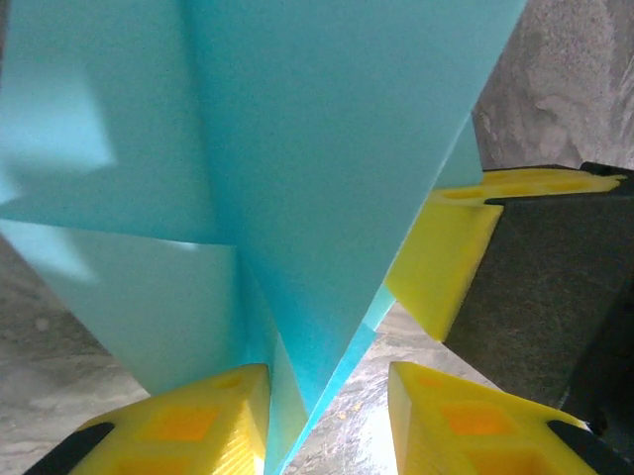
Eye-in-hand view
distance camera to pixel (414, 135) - 6.2 cm
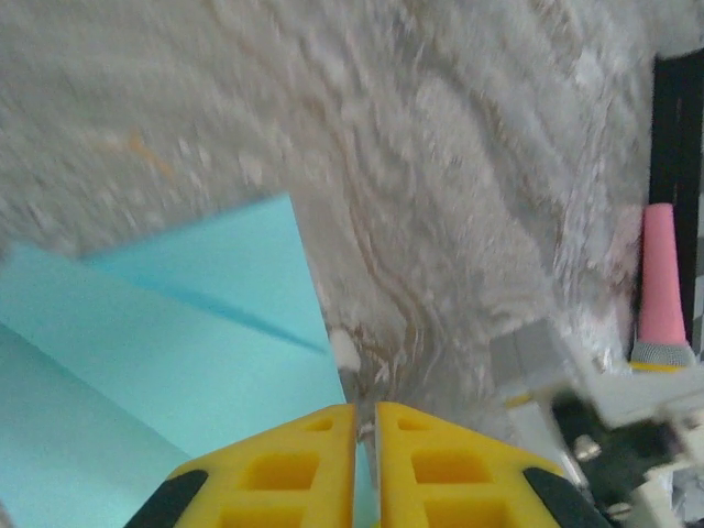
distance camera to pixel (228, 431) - 13.7 cm
